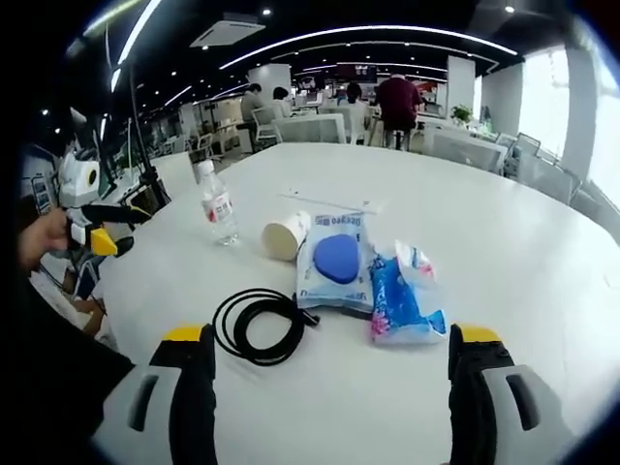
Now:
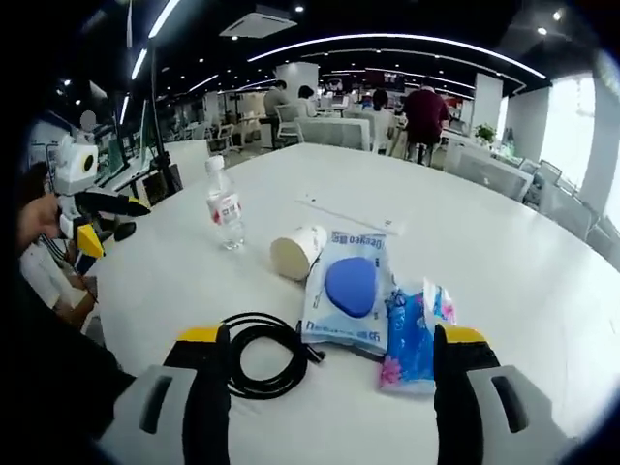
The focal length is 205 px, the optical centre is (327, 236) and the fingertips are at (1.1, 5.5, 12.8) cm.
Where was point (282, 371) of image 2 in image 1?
[283, 338]
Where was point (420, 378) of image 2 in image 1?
[407, 324]
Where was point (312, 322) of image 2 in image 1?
[305, 290]
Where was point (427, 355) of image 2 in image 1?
[409, 305]
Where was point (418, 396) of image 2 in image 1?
[408, 346]
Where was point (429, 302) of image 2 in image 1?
[404, 260]
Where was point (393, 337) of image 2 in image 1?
[378, 295]
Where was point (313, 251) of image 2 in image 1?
[300, 233]
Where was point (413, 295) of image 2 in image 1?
[391, 259]
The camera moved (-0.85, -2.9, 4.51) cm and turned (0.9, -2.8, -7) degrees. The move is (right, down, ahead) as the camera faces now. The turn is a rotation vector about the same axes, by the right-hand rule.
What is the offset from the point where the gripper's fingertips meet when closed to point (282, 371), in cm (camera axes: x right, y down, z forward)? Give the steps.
Same point in image 1: (283, 338)
Lens distortion: too large to triangulate
Depth: about 19.5 cm
Right of the camera: about -5.2 cm
Down from the camera: about 15.6 cm
Offset = (right, down, depth) - fingertips = (-5.2, 15.6, 19.5) - (1.1, 5.5, 12.8) = (-6.3, 10.1, 6.7) cm
Between the fingers? no
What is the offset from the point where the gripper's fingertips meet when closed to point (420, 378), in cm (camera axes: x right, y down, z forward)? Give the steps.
Same point in image 1: (407, 324)
Lens distortion: too large to triangulate
Depth: about 15.5 cm
Right of the camera: about 9.5 cm
Down from the camera: about 14.4 cm
Offset = (right, down, depth) - fingertips = (9.5, 14.4, 15.5) - (1.1, 5.5, 12.8) = (8.4, 8.9, 2.7) cm
Between the fingers? no
